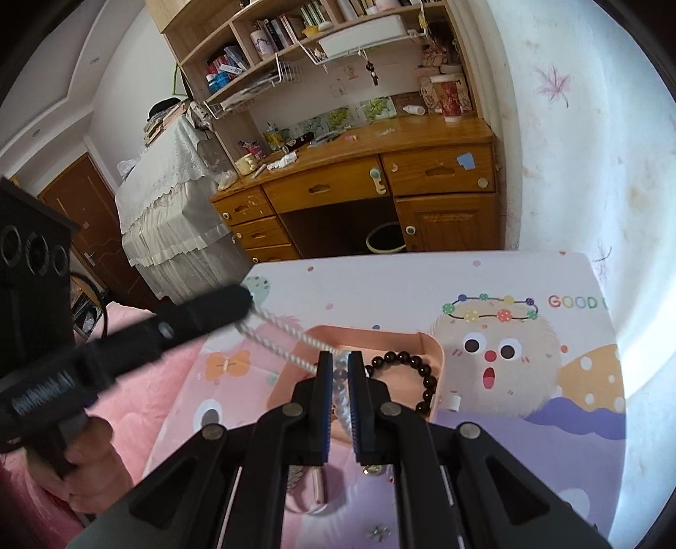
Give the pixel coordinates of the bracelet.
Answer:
(406, 359)

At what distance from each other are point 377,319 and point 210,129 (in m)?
1.30

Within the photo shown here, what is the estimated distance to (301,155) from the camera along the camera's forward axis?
0.93m

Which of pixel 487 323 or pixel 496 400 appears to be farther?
pixel 487 323

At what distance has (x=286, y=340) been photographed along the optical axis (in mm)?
388

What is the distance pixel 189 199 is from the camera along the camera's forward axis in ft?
3.61

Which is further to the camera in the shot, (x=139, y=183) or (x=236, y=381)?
(x=139, y=183)

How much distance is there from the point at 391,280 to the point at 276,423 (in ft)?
1.12

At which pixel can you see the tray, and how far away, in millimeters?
(434, 351), 255 millimeters

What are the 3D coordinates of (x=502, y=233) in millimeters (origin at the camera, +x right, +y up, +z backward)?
(555, 197, -740)

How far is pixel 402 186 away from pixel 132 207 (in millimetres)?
2013

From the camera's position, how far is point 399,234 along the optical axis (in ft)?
3.96

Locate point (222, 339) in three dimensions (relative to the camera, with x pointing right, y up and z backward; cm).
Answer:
(-21.9, -9.2, -44.7)

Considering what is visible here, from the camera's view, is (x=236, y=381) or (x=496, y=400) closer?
(x=496, y=400)

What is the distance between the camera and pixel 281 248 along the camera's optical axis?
3.919 feet

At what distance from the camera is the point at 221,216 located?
1.15m

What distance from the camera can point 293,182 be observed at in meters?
0.88

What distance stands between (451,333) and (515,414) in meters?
0.13

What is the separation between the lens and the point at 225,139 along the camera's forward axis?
3.588ft
